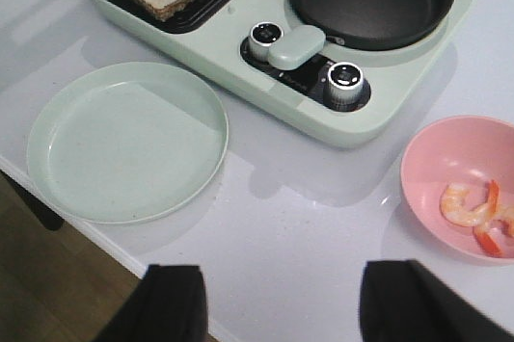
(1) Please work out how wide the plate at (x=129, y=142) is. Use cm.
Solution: 18.3 cm
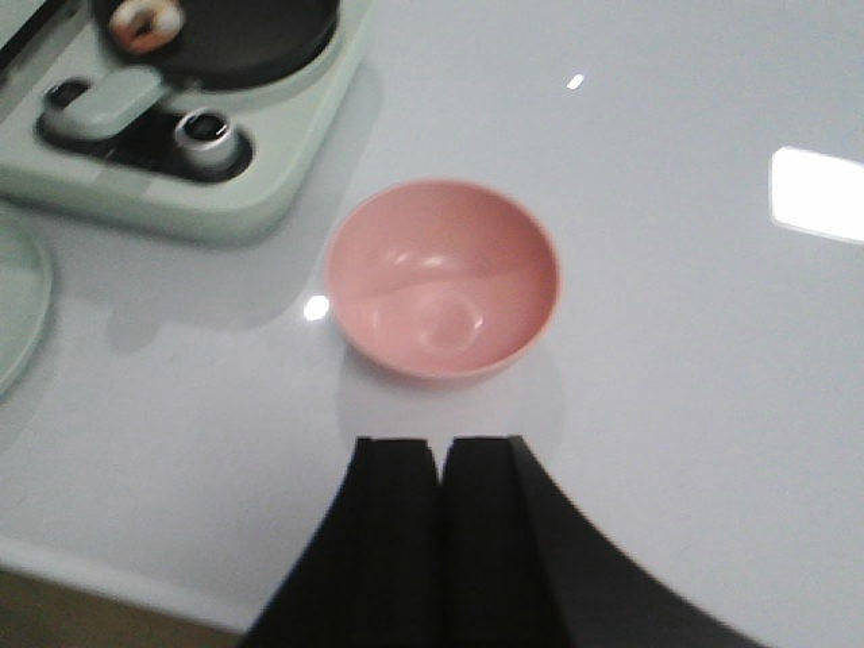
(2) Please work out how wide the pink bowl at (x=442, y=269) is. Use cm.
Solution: 13.2 cm
